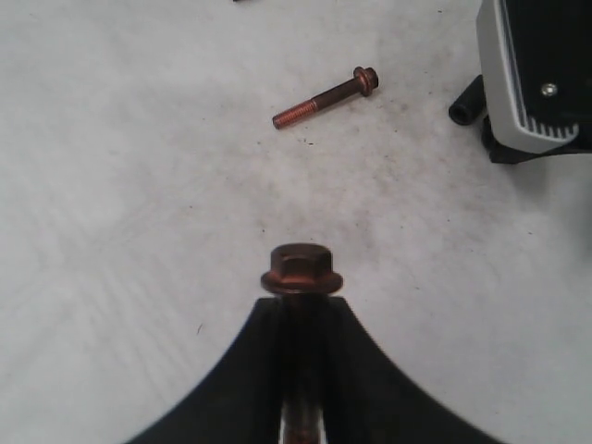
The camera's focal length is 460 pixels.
**Question:** Measure how far the surface at (449, 114) and the spare bolt at pixel (326, 97) are from each other. Roughly is fine.
**Answer:** about 8 cm

**Question:** Distance of the spare bolt at pixel (326, 97) from camera < 50 cm? True or false?
**Answer:** true

**Question:** distance camera the copper bolt at pixel (302, 270)
Roughly is fine.
**Answer:** about 11 cm

**Question:** From the camera's point of view, is the surface at (449, 114) or the surface at (151, 218) farther away?
**Answer:** the surface at (449, 114)

**Question:** What distance separates the surface at (145, 198) from the camera? Roughly is fine.
**Answer:** about 26 cm

**Question:** Is it the surface at (337, 83) or the surface at (81, 363) that's farther from the camera?
**Answer:** the surface at (337, 83)

**Question:** How far does the camera sit from the surface at (50, 45)? Roughly is fine.
**Answer:** about 28 cm

**Question:** For the log: distance between the copper bolt at pixel (302, 270) and the surface at (145, 198)? Roughly is fine.
**Answer:** about 18 cm

